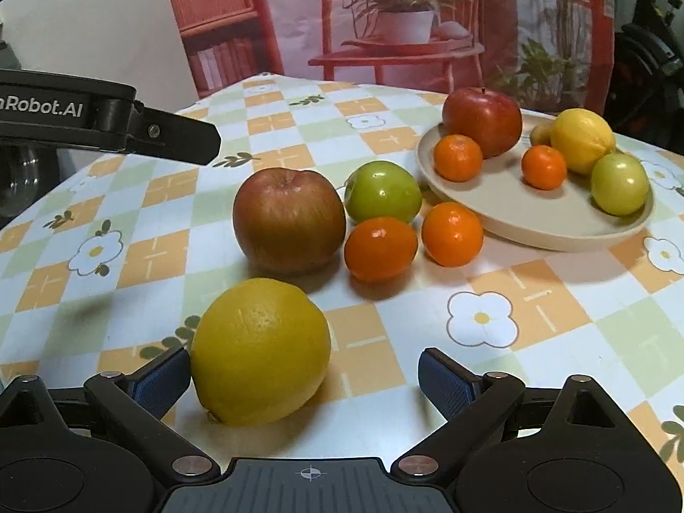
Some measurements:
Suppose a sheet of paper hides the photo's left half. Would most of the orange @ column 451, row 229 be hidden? no
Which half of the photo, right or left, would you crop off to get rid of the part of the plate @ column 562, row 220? right
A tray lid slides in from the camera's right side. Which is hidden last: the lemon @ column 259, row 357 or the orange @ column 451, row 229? the lemon
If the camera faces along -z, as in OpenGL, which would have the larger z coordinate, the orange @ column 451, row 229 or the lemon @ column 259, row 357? the lemon
